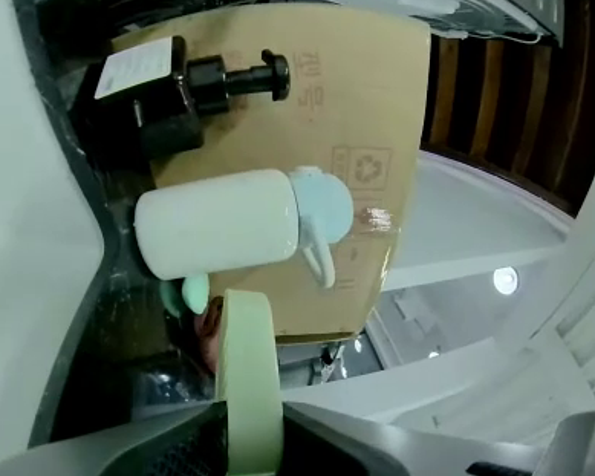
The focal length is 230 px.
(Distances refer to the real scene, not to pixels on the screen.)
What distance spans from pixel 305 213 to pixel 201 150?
0.459ft

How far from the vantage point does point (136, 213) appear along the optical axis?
0.17m

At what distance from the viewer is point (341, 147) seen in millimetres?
267

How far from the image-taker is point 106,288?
4.35 inches

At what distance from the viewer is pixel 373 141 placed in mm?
268

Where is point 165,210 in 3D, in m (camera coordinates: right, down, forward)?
(-0.105, -0.026, 0.171)

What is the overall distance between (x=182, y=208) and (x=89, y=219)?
2.83 inches

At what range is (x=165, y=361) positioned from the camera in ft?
0.56

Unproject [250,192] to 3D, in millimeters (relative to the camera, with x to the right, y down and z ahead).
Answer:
(-37, -38, 188)

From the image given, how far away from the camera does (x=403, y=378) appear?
125.3 centimetres

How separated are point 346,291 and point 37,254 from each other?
404 millimetres

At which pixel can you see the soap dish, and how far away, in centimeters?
(250, 383), 8.2 centimeters

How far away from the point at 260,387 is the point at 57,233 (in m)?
0.14

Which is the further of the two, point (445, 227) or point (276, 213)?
point (445, 227)

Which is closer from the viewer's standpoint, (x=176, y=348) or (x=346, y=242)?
(x=176, y=348)

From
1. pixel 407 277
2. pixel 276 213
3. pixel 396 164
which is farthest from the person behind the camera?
pixel 407 277

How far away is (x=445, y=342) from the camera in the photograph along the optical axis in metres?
3.68

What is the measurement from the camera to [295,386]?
1444 millimetres
